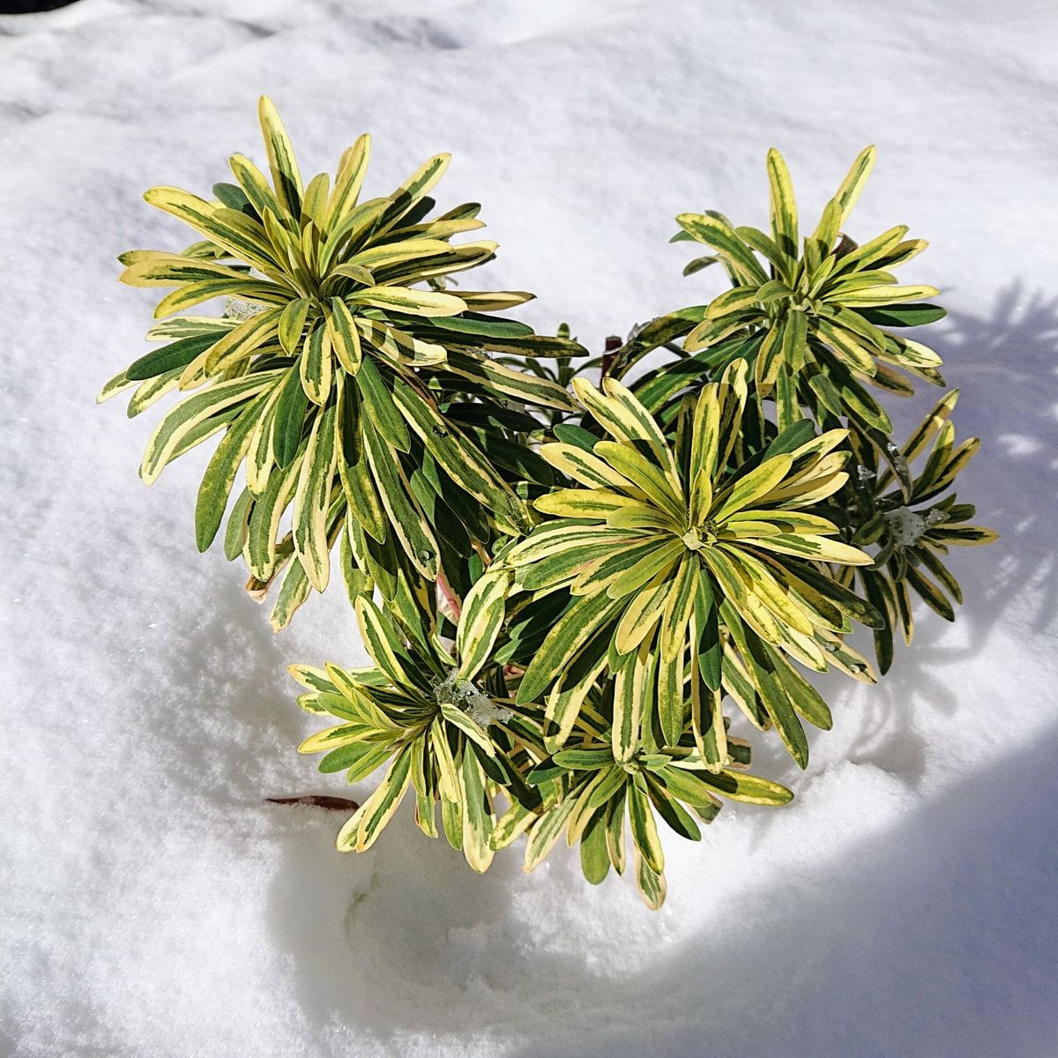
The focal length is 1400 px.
In this image, which is closer: the melting ice clump at column 910, row 524 or the variegated euphorbia plant?
a. the melting ice clump
b. the variegated euphorbia plant
b.
Would a 0.051 metres slot accommodate the leaf rosette at column 806, row 306 widthwise?
a. Yes
b. No
b.
camera to the leaf rosette at column 806, row 306 distance pls
a. 0.586 metres
b. 0.401 metres
a.
So how long's the melting ice clump at column 910, row 524?
a. 0.025 metres
b. 0.088 metres
c. 0.047 metres
d. 0.013 metres
a.
Would the variegated euphorbia plant make it through a 0.8 metres-wide passage?
a. No
b. Yes
b.
